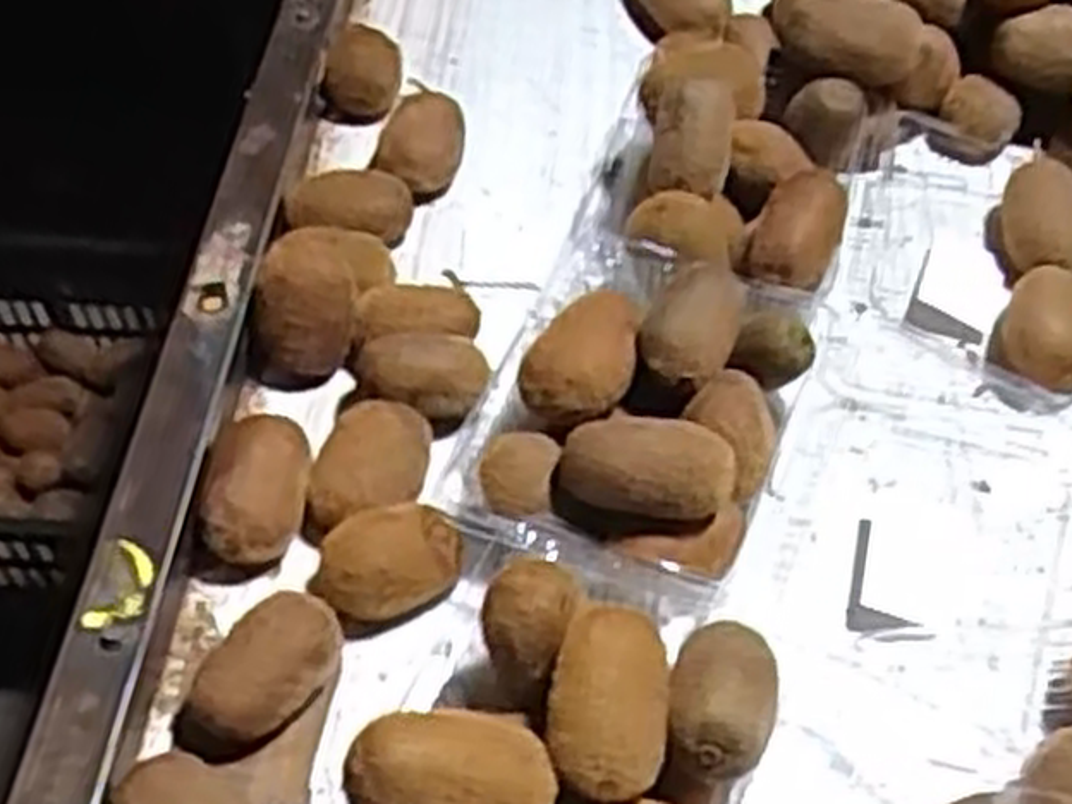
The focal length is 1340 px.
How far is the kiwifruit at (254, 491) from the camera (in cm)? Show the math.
Endpoints: (255, 413), (254, 570)
True size ≈ 6.4 cm
Apparent size = √((255 - 254)² + (570 - 413)²) = 157 px
Distance = focal length × true size / apparent size = 1340 × 6.4 / 157 = 54.6 cm
